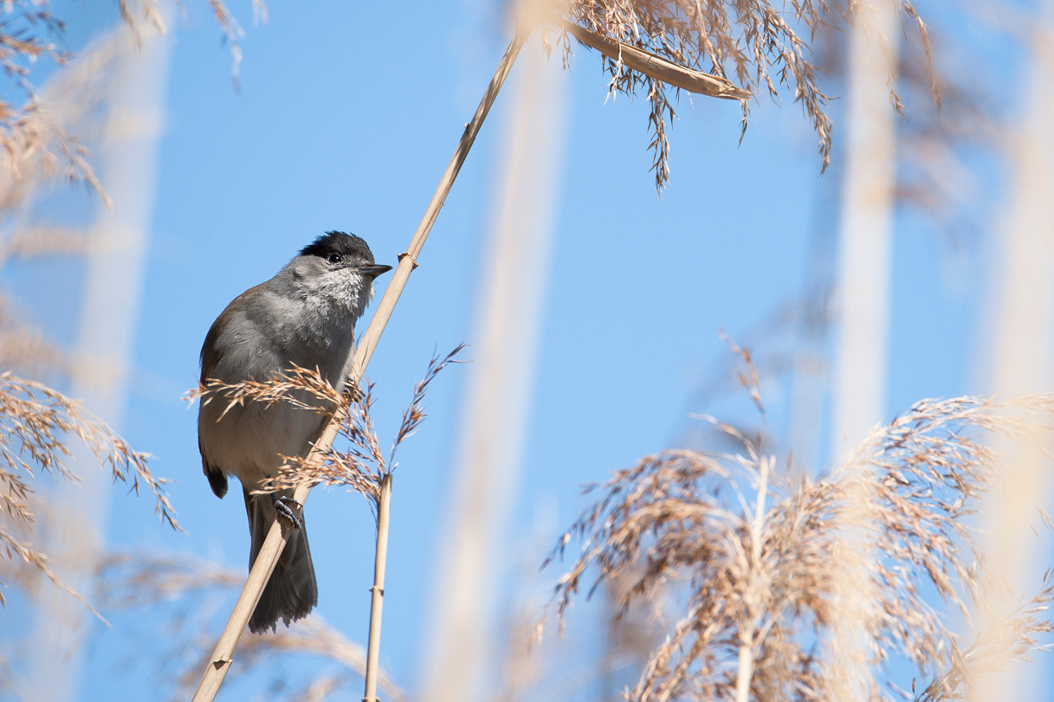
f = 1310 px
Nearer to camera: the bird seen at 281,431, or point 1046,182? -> Point 1046,182
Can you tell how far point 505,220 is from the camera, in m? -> 0.219 m
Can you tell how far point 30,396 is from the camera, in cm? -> 27.0 cm
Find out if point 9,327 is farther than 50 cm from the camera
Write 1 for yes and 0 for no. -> 0
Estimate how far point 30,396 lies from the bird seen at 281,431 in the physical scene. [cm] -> 15.1 cm
